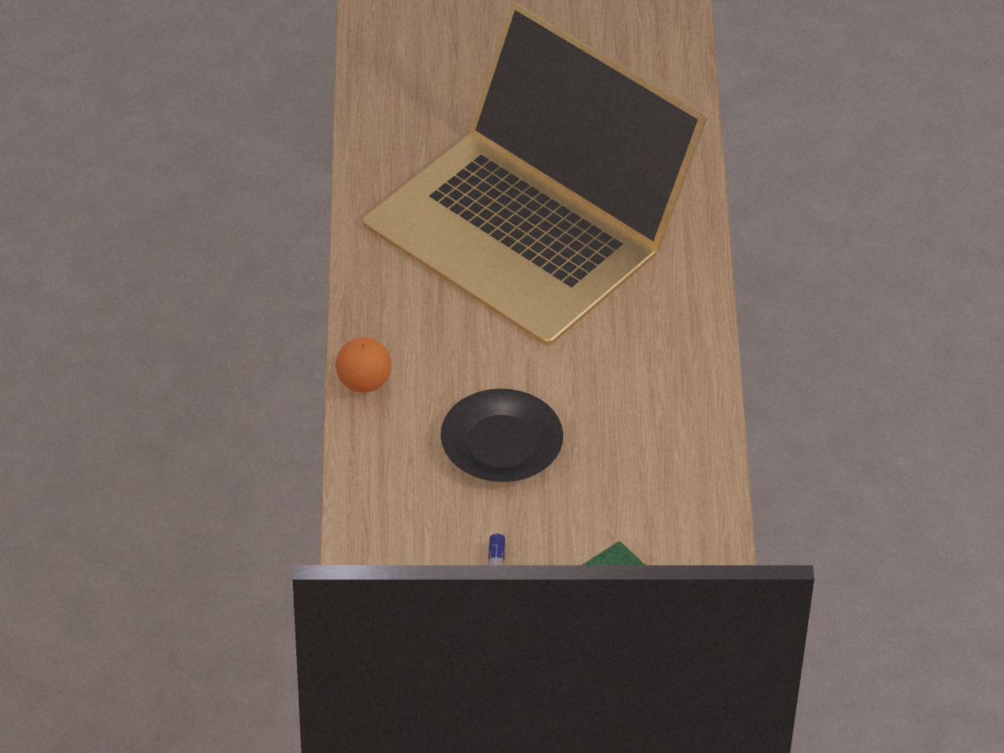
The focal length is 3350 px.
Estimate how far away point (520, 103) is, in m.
4.721
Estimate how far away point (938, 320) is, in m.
5.809
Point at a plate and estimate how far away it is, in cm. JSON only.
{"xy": [501, 435], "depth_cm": 442.4}
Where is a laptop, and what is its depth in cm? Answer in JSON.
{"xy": [548, 181], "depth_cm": 472.5}
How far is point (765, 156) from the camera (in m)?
6.071
